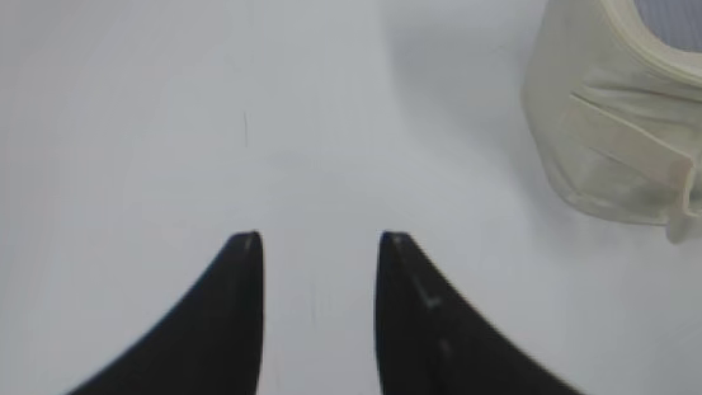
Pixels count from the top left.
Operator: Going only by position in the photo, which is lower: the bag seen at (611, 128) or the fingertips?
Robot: the fingertips
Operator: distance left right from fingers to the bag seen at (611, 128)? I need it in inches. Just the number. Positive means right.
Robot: +6.8
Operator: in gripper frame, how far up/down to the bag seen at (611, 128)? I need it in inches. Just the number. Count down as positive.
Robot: +2.7
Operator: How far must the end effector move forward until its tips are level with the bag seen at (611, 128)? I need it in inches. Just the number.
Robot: 9.4
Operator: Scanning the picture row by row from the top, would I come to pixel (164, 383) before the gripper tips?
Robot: no
